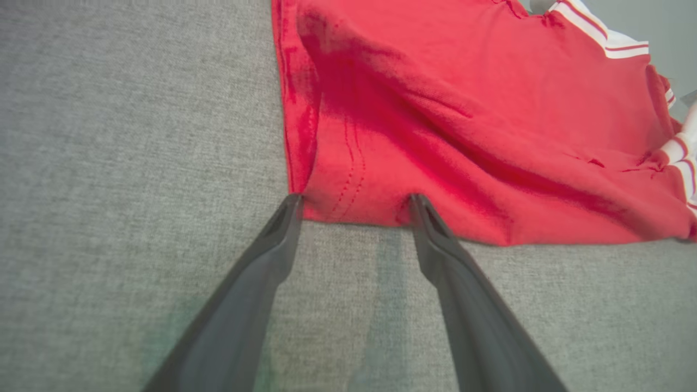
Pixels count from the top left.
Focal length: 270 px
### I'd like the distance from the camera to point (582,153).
6.3 in

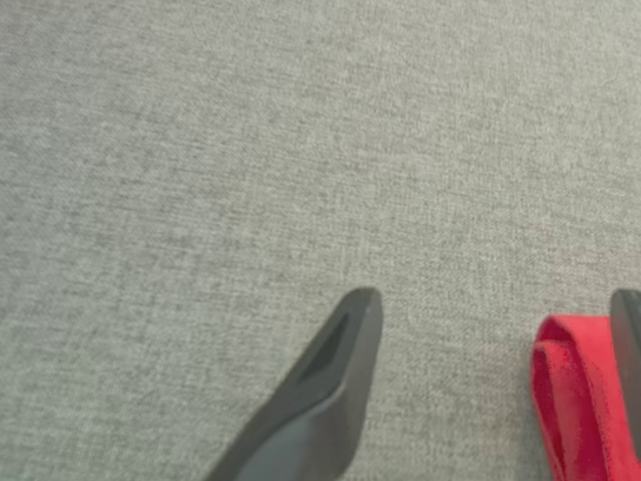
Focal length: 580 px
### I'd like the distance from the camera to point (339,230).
5.8 in

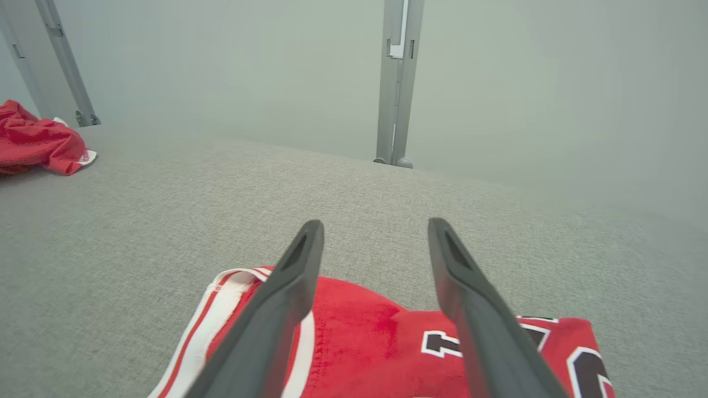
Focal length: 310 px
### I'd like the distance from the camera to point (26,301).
8.7 in

